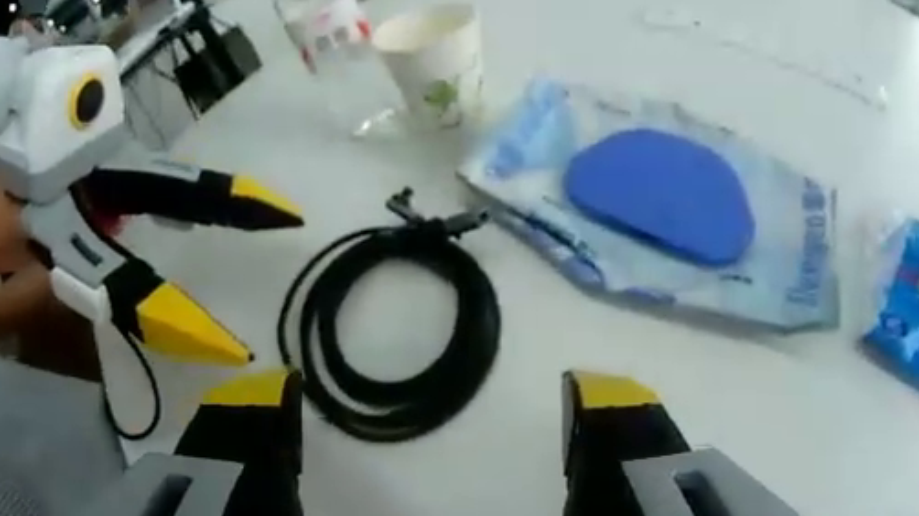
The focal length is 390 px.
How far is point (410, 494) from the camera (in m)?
0.127
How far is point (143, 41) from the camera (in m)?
0.424
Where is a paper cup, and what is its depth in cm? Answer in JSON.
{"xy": [429, 48], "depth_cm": 20.7}
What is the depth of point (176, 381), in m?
0.193
